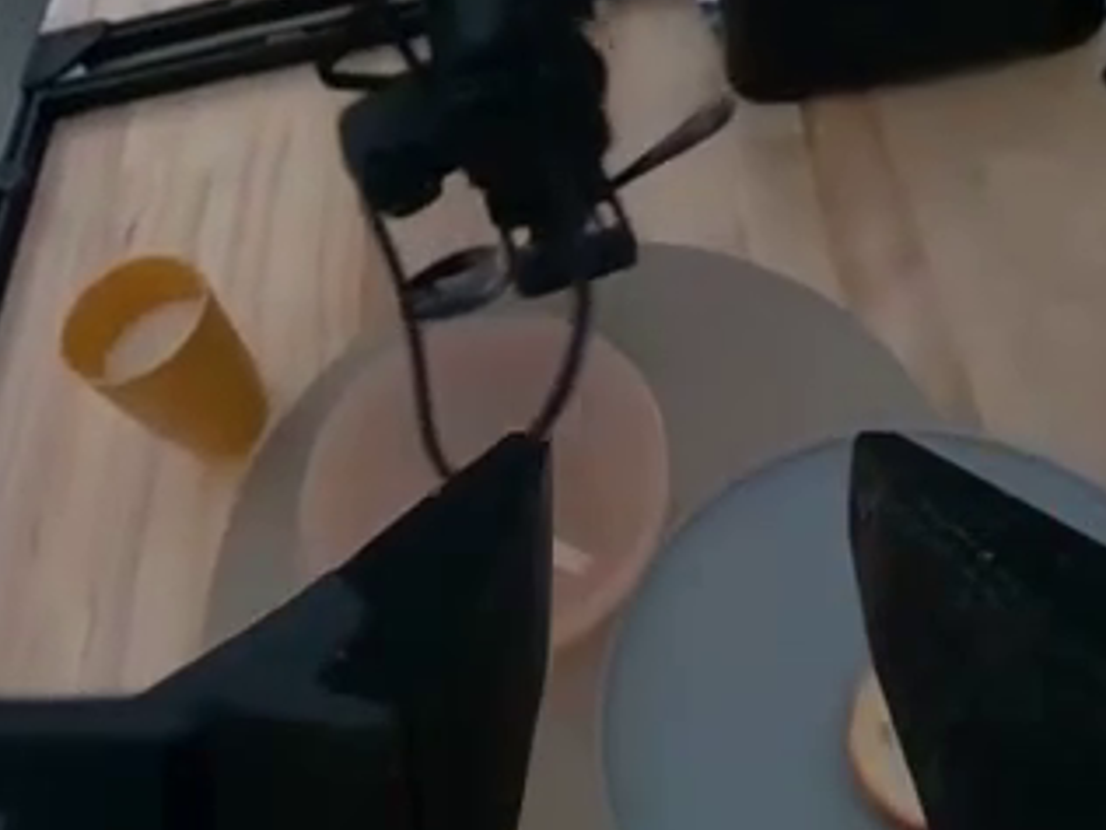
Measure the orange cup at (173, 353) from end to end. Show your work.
Actual span ≈ 11.5 cm
Endpoints: (93, 284), (260, 428)
Apparent span = sqrt((260 - 93)^2 + (428 - 284)^2) = 221 px
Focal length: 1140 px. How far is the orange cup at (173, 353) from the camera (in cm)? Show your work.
Depth = focal length * actual span / apparent span = 1140 * 11.5 / 221 = 59.3 cm
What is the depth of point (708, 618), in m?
0.515
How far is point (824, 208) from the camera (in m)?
0.658
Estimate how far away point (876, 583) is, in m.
0.098
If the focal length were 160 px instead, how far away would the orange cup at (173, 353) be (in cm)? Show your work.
Depth = focal length * actual span / apparent span = 160 * 11.5 / 221 = 8.3 cm
